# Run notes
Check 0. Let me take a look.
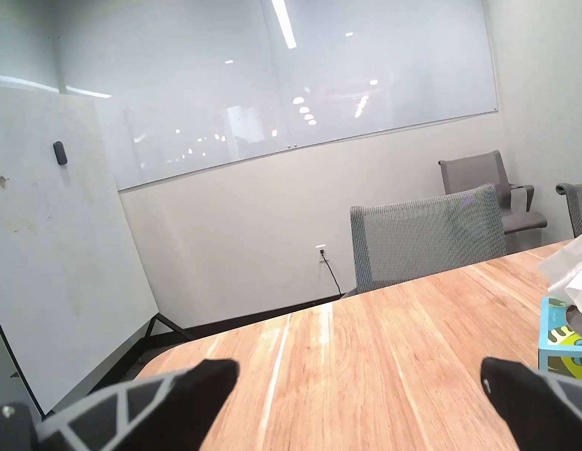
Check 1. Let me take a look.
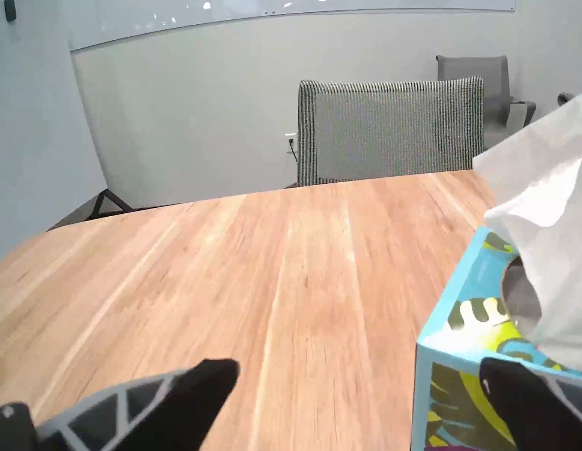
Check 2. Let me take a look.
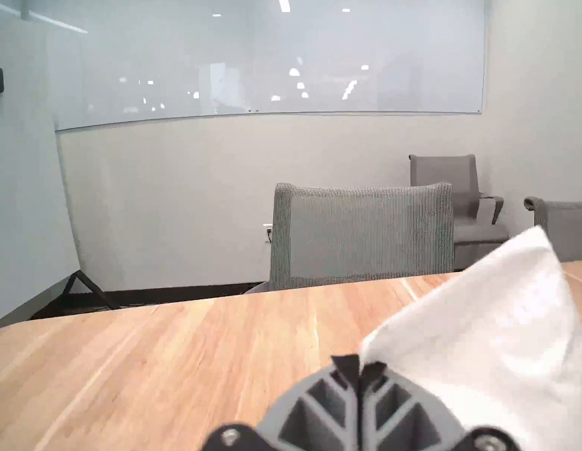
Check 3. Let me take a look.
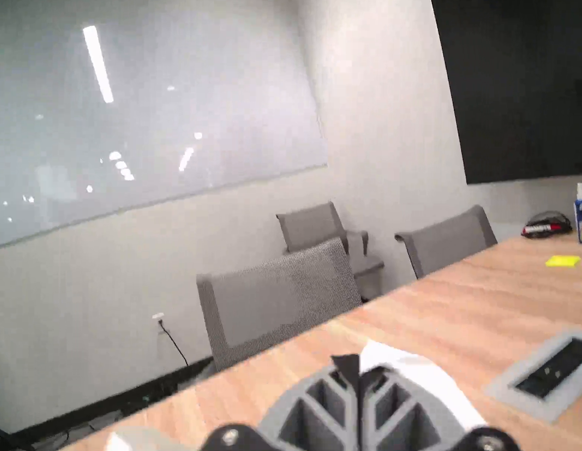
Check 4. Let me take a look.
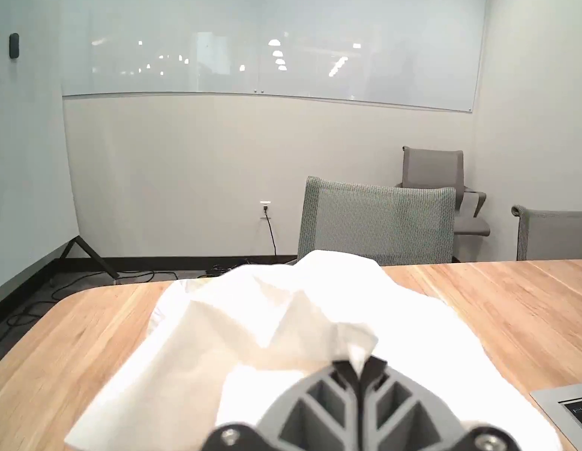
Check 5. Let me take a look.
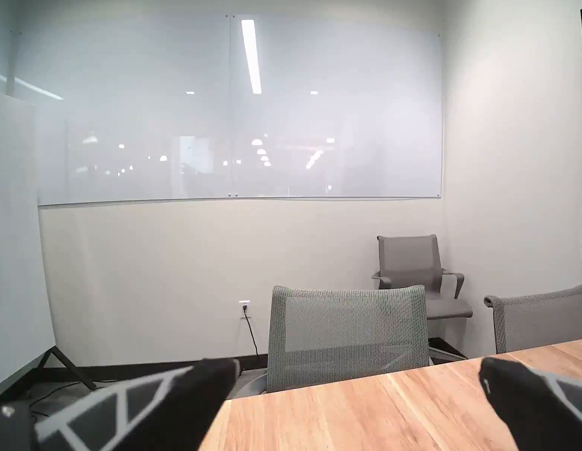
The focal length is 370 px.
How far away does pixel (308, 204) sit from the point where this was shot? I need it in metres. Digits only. 2.47
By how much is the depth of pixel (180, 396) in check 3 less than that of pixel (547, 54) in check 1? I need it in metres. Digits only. 1.22
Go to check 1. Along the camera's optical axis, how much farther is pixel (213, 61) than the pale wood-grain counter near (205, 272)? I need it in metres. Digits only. 1.77
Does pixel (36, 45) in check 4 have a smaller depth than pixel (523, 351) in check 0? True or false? false
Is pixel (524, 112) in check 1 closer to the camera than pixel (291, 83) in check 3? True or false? true
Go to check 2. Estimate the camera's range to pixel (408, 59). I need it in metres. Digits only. 2.18
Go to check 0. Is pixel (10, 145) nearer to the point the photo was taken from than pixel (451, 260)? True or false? false
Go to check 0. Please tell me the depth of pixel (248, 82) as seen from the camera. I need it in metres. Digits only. 2.48
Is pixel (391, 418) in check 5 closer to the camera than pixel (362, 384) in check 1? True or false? false
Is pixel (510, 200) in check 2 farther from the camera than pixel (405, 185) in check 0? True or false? false
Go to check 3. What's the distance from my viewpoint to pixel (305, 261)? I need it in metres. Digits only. 1.09
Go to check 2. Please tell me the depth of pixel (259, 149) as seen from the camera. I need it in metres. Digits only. 2.32
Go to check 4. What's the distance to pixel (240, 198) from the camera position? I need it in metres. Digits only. 2.53
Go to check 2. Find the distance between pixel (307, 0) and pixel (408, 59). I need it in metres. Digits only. 0.69
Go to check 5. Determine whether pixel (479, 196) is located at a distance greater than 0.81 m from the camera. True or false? true
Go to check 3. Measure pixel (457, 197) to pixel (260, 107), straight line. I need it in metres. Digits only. 1.53
